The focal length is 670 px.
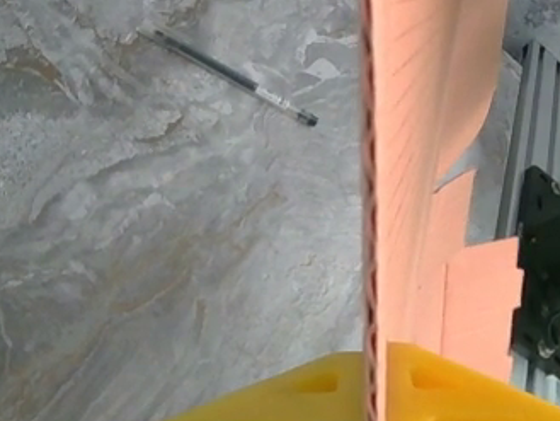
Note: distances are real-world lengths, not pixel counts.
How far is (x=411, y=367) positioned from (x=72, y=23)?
1.298ft

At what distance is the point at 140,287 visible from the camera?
0.379 meters

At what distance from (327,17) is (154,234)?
268 millimetres

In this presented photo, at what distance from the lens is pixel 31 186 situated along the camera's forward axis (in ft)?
1.215

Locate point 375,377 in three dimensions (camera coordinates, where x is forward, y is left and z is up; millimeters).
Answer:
(66, -9, -16)

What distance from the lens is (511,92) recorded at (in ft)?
2.239

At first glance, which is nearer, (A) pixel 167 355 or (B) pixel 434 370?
(B) pixel 434 370

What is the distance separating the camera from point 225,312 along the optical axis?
1.310ft

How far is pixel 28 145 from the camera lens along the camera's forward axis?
0.378 metres

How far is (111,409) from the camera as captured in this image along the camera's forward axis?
346 millimetres

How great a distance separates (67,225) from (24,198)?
2.5 centimetres

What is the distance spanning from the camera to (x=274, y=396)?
7.9cm

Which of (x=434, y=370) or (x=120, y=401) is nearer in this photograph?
(x=434, y=370)

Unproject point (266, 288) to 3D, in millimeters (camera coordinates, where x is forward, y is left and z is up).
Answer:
(420, 7, -47)

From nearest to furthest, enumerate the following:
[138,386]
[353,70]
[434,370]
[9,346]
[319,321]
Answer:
1. [434,370]
2. [9,346]
3. [138,386]
4. [319,321]
5. [353,70]

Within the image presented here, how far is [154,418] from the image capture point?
0.355m

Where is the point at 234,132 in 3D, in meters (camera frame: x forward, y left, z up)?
(0.457, 0.030, 0.053)

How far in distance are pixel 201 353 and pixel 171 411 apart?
0.113ft

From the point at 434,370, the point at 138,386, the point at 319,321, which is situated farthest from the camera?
the point at 319,321

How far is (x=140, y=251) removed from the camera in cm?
38.8

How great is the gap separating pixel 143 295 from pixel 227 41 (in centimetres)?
20.5

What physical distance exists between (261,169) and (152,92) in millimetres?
87

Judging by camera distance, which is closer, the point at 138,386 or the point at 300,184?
the point at 138,386
